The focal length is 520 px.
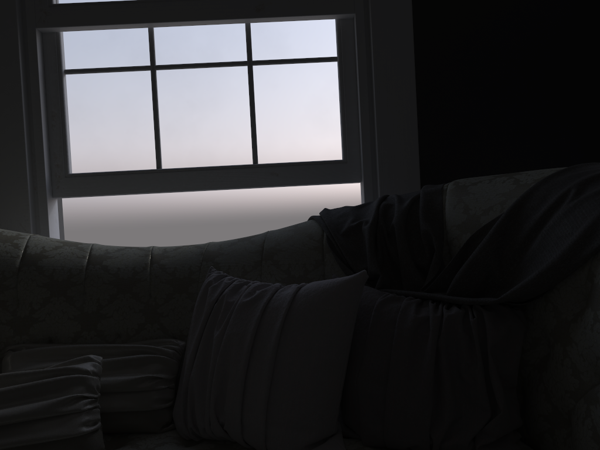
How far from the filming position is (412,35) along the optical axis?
2.21m

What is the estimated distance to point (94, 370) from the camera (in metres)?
1.37

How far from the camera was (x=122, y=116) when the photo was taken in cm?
230

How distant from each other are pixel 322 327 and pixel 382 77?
132 cm

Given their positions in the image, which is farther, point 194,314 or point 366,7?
point 366,7

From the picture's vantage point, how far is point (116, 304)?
5.44 feet

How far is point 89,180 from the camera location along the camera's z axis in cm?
228

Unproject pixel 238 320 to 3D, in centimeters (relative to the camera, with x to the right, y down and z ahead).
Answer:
(-16, 23, 137)

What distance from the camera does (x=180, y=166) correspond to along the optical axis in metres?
2.31

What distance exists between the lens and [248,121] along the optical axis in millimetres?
2315

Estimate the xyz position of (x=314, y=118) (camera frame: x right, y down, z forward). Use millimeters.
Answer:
(64, -521, 2318)

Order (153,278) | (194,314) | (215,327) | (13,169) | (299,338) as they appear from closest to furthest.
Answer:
(299,338), (215,327), (194,314), (153,278), (13,169)

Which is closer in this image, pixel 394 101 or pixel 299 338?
pixel 299 338

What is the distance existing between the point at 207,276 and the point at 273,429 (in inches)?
21.0

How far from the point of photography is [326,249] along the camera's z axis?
168cm

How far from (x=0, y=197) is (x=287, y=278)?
1367 mm

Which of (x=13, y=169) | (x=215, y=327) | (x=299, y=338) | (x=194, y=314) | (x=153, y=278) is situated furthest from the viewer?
(x=13, y=169)

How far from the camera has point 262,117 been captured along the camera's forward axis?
7.59ft

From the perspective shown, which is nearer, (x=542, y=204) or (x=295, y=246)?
(x=542, y=204)

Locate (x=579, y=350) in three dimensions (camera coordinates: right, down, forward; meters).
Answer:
(0.61, 0.25, 1.13)

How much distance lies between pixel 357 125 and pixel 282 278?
0.94 m

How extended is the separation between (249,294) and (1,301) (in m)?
0.83

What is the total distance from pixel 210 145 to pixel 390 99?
32.0 inches
